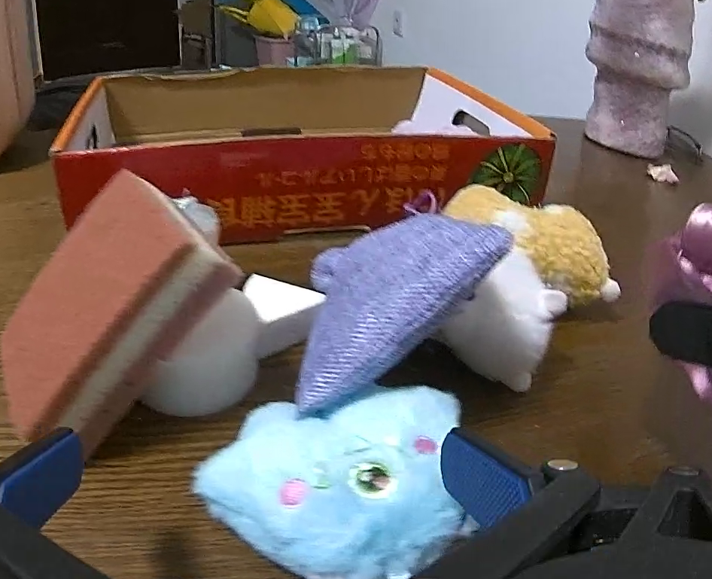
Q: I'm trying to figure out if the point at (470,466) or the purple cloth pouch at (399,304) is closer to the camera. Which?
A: point at (470,466)
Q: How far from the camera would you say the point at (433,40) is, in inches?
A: 63.1
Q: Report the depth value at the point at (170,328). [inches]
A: 7.4
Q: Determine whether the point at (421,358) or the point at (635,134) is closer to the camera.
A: point at (421,358)
